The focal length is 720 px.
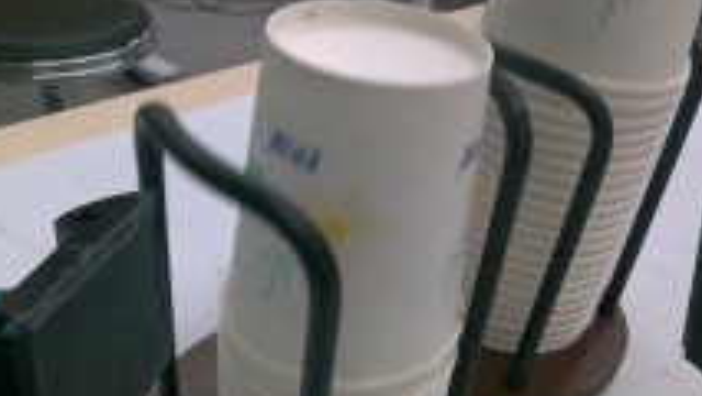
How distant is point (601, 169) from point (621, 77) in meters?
0.030

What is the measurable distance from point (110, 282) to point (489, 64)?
106 mm

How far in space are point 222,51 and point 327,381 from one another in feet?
6.685

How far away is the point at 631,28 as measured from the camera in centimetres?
20.4

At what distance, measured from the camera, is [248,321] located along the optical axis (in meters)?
0.184

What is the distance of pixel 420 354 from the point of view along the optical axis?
0.611 feet

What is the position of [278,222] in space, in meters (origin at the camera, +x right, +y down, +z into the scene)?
(-0.013, 0.005, 0.130)

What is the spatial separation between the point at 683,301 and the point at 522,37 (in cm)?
17.5

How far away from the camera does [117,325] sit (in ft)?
0.281

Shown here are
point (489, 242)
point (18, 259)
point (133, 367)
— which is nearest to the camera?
point (133, 367)

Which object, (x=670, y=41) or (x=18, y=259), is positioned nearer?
(x=670, y=41)

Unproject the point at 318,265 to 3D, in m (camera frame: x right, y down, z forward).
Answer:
(-0.006, 0.012, 0.131)

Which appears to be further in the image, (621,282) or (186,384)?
(621,282)

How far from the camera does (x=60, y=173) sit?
1.192ft

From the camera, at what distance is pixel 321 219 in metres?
0.160

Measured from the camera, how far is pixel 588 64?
0.689 ft

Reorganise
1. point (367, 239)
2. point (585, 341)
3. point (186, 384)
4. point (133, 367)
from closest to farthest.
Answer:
point (133, 367) → point (367, 239) → point (186, 384) → point (585, 341)

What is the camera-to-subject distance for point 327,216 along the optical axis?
0.159m

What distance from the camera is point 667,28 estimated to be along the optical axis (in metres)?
0.208

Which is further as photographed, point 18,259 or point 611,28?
point 18,259

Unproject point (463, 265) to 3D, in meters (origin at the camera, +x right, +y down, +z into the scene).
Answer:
(0.030, 0.018, 0.189)

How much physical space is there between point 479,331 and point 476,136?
0.067 meters

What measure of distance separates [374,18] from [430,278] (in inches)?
2.59
